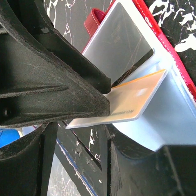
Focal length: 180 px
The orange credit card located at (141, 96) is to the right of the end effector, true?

Yep.

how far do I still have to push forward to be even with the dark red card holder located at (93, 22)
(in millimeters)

97 mm.

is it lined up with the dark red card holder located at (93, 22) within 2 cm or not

Nope.

